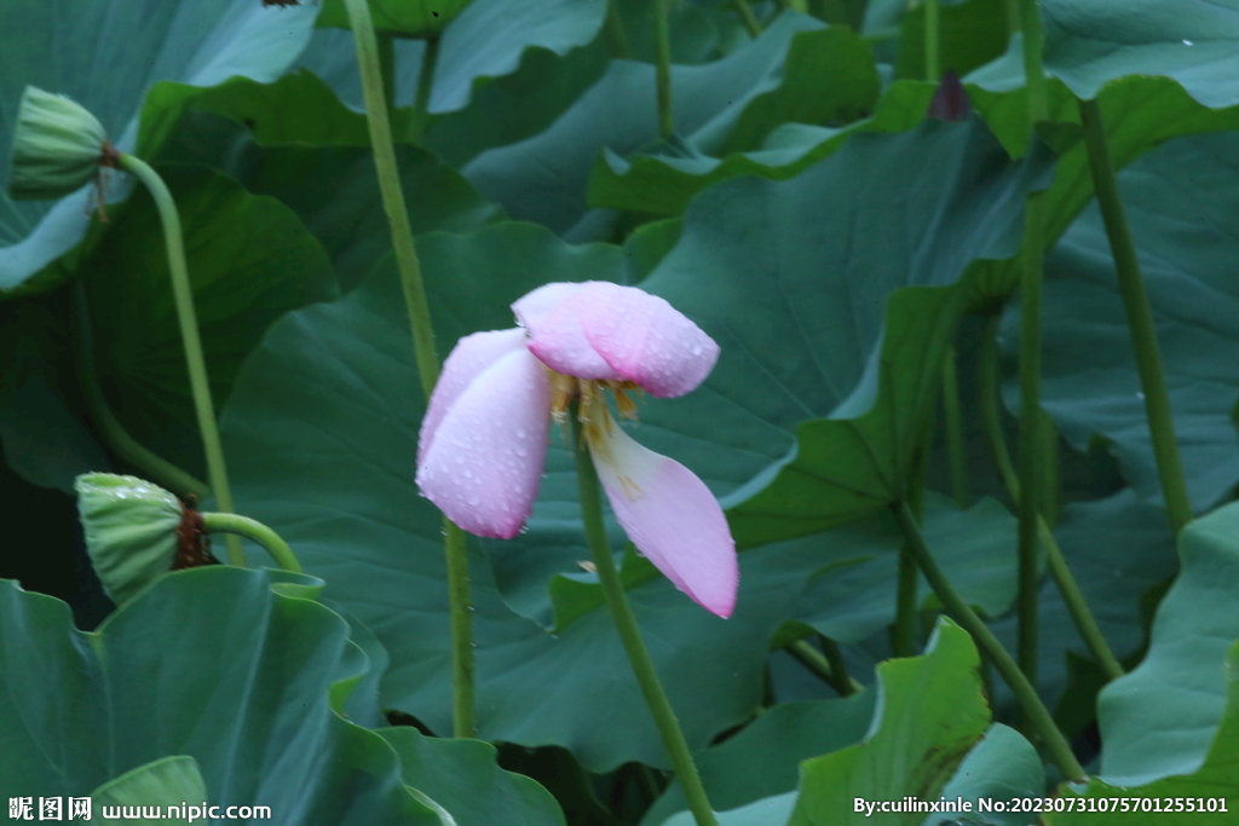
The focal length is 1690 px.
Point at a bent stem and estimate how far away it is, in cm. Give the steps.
Pixel: (1139, 319)
Edges: (1087, 100), (1183, 524)
Apparent size = sqrt((1183 - 1087)^2 + (524 - 100)^2) = 435 px
Physical size: about 28.5 cm
Depth = focal length * physical size / apparent size = 1690 * 28.5 / 435 = 110.7 cm
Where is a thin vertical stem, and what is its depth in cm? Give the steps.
Pixel: (1027, 435)
Edges: (1027, 674), (1035, 195)
Apparent size = sqrt((1035 - 1027)^2 + (674 - 195)^2) = 479 px
Physical size: about 32.8 cm
Depth = focal length * physical size / apparent size = 1690 * 32.8 / 479 = 115.7 cm
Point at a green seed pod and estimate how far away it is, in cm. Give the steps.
Pixel: (127, 530)
Edges: (111, 473), (143, 587)
Apparent size = sqrt((143 - 111)^2 + (587 - 473)^2) = 118 px
Physical size: about 6.2 cm
Depth = focal length * physical size / apparent size = 1690 * 6.2 / 118 = 88.8 cm
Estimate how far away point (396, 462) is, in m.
1.195
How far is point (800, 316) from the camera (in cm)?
115.3
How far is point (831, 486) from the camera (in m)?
1.036
